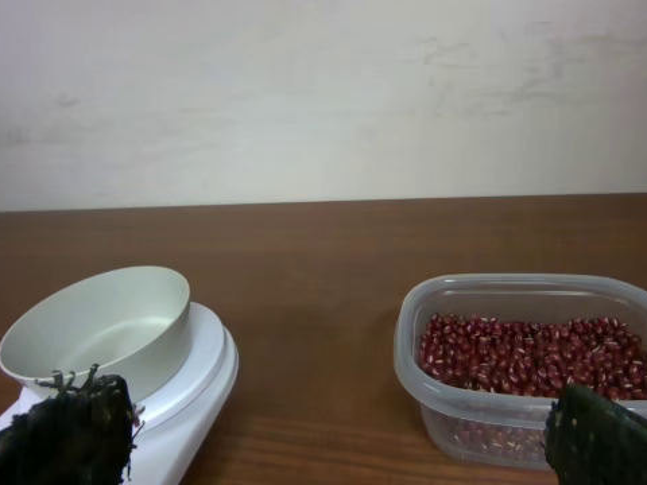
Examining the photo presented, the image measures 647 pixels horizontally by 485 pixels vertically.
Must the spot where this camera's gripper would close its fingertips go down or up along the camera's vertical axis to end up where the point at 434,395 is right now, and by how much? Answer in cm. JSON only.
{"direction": "down", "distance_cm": 4.5}

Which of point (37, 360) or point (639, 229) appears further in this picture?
point (639, 229)

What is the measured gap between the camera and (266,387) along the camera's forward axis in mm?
342

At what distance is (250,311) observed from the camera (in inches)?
16.98

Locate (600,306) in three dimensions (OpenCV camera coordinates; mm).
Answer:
(184, 43, 279)

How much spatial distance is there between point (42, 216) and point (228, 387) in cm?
59.8

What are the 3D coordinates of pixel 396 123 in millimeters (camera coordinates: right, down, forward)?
(98, -158, 575)

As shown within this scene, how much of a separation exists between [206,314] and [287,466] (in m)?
0.141

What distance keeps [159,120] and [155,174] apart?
0.088m

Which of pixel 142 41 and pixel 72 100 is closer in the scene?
pixel 142 41

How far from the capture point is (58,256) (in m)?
0.601

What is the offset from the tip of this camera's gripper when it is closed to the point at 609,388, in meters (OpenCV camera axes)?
(0.159, 0.049, 0.145)

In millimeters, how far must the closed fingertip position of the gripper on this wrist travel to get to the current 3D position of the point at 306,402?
244

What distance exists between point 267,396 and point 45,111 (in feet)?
1.977

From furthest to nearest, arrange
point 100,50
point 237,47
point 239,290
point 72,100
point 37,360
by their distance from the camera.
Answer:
1. point 72,100
2. point 100,50
3. point 237,47
4. point 239,290
5. point 37,360

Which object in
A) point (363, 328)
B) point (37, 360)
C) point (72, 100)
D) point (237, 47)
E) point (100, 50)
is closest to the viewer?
point (37, 360)

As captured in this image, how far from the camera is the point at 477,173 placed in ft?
1.911

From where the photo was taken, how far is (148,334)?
13.85 inches

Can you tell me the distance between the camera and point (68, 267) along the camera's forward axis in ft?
1.866

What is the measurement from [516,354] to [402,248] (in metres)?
0.240

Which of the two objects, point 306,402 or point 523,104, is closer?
point 306,402

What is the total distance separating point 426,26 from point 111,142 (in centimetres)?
48.9

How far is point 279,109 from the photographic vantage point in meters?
0.600

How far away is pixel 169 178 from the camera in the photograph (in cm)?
69.1

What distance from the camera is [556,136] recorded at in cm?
53.8

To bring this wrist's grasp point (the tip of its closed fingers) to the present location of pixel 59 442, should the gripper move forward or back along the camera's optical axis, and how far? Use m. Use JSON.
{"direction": "back", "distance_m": 0.020}

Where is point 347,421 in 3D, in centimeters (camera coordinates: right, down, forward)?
(1.7, 12.4, 30.2)
